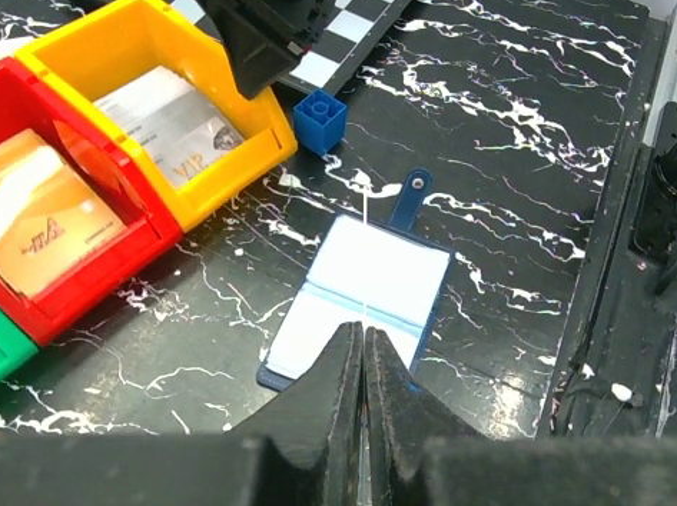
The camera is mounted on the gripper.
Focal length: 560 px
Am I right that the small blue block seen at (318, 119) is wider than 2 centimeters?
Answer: Yes
